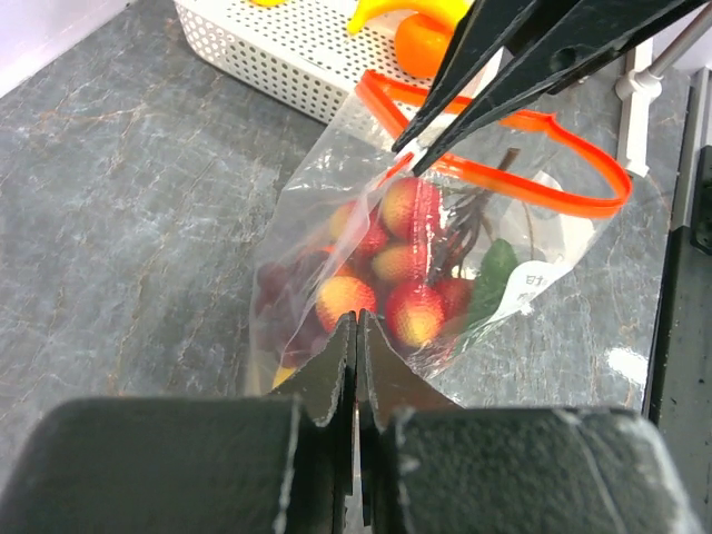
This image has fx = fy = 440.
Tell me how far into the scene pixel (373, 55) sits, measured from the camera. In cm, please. 54.6 cm
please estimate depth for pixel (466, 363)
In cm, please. 42.1 cm
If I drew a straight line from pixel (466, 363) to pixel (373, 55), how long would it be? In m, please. 0.391 m
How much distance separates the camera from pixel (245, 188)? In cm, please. 43.4 cm
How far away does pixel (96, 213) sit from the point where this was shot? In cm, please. 38.6 cm
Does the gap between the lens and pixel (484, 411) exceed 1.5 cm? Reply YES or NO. YES
